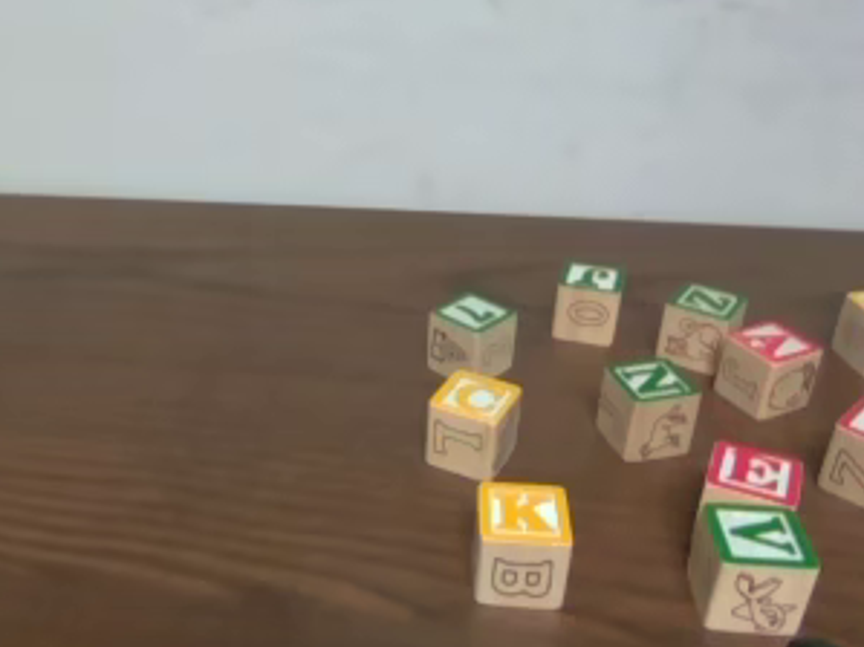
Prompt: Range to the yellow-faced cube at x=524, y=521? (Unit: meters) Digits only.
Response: 0.313

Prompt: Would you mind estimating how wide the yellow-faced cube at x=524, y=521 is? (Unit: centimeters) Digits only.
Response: 3.1

